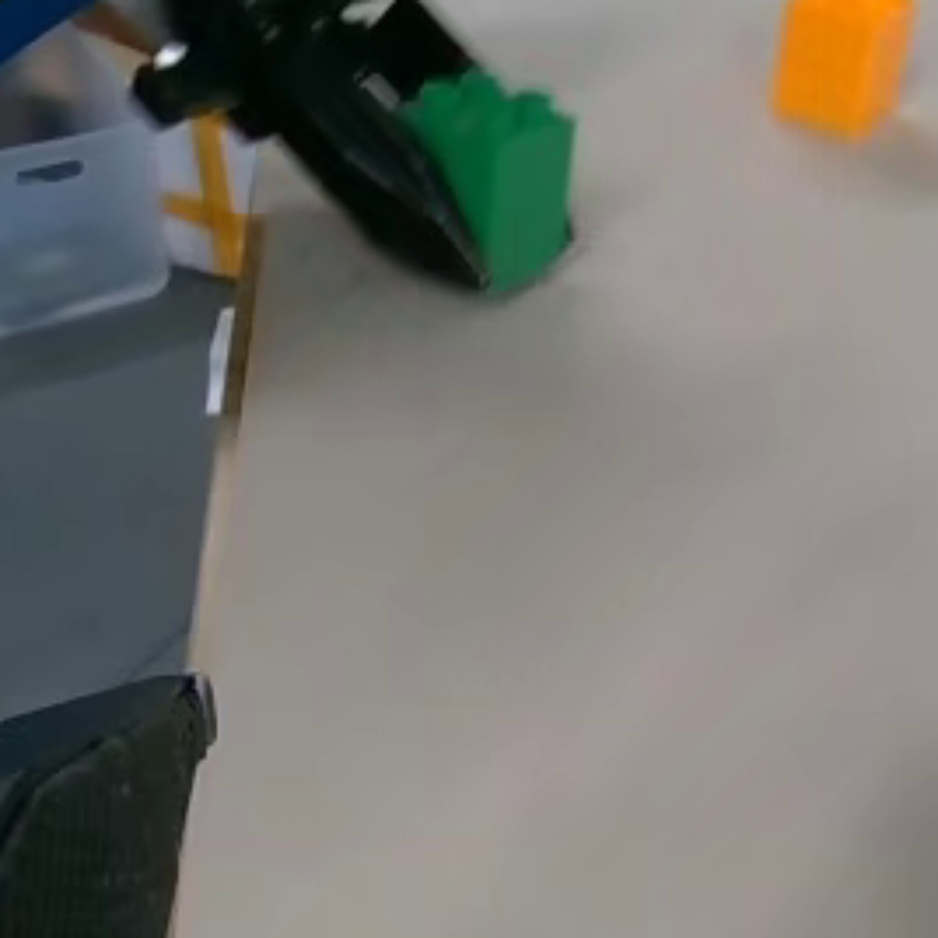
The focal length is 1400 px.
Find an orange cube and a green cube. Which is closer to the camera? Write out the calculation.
Orange cube: at (845, 36), depth ≈ 40.9 cm
Green cube: at (502, 141), depth ≈ 31.6 cm
Comparison: 31.6 < 40.9
Closer to the camera: green cube
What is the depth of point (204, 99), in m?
0.332
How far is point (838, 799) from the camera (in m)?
0.234
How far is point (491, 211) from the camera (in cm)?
32.5
